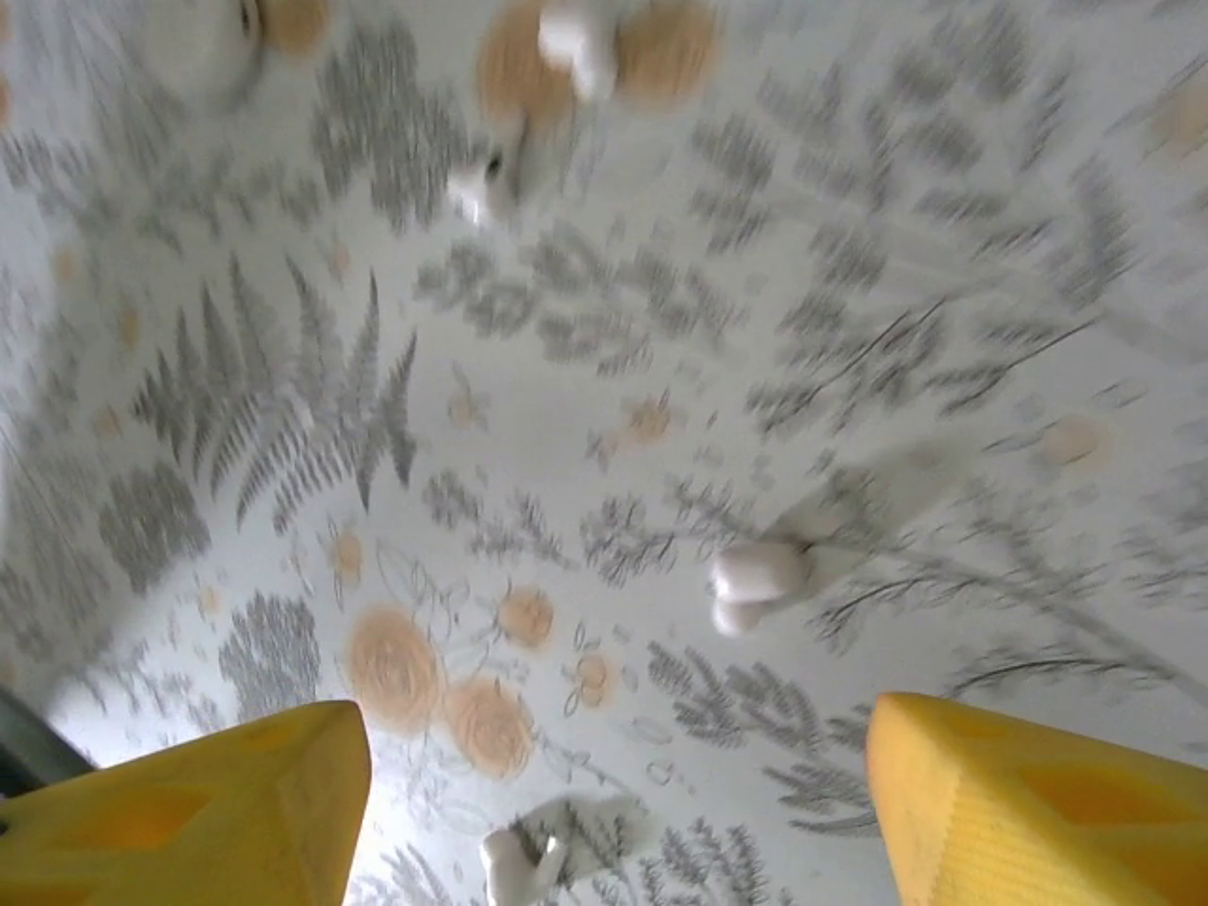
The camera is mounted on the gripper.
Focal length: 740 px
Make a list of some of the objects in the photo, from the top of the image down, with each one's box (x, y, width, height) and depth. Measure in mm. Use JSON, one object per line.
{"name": "small white object", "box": [142, 0, 120, 104], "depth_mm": 256}
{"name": "small white object", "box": [538, 2, 81, 100], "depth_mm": 193}
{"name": "small white object", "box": [447, 149, 72, 79], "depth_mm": 206}
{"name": "small white object", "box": [710, 542, 102, 66], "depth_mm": 175}
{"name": "small white object", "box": [712, 600, 54, 38], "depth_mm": 182}

